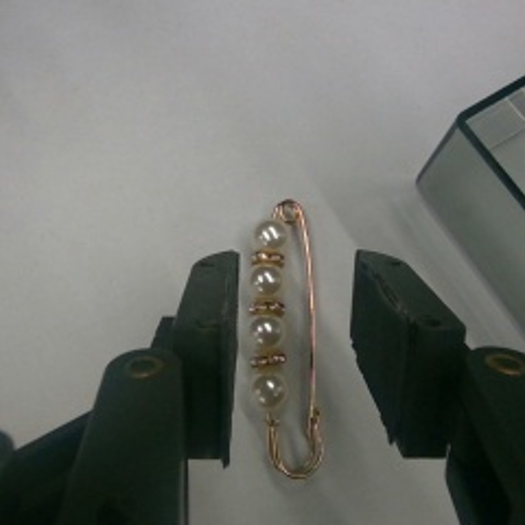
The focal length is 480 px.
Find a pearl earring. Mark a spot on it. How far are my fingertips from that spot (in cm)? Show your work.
Where the fingertips would meet: pixel (290, 289), depth ≈ 11.2 cm
Pearl earring: pixel (272, 232), depth ≈ 14.0 cm
Ahead = object depth - fingertip depth = 14.0 - 11.2 = 2.8 cm
Right of the fingertips ≈ -0.3 cm
Down from the fingertips ≈ -1.5 cm
Straight-line distance = √(ahead² + right² + down²) = √(2.8² + (-0.3)² + (-1.5)²) = 3.2 cm
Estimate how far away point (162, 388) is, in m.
0.06
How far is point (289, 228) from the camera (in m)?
0.14
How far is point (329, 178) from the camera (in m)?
0.15
